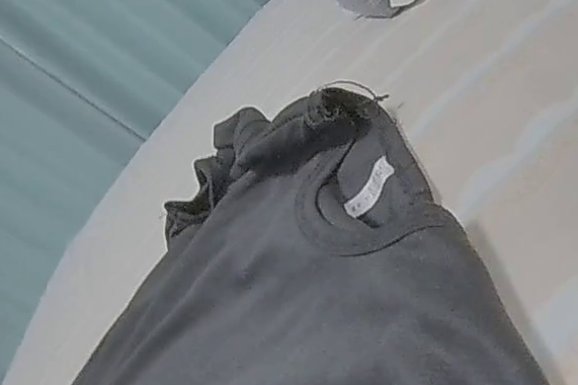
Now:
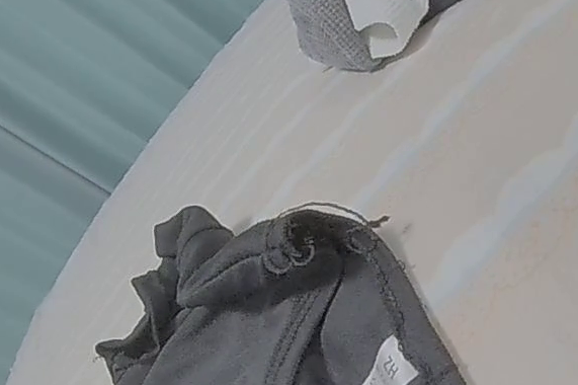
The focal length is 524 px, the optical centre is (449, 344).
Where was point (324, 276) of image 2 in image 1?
[344, 136]
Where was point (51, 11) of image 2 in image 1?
out of view
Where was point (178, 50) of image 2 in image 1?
[217, 8]
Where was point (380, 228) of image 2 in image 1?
[382, 102]
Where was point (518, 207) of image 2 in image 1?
[468, 84]
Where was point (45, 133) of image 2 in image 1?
[85, 79]
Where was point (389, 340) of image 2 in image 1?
[381, 163]
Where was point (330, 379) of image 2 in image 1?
[341, 192]
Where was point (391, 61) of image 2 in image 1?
[404, 9]
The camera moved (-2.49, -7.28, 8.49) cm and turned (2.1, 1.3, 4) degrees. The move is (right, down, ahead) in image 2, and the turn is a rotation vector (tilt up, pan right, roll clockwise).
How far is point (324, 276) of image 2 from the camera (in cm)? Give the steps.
In image 1: (344, 136)
Lens distortion: too large to triangulate
Depth ≈ 19.2 cm
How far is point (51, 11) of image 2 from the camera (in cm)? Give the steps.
In image 1: out of view, so can't triangulate
Depth ≈ 106.1 cm
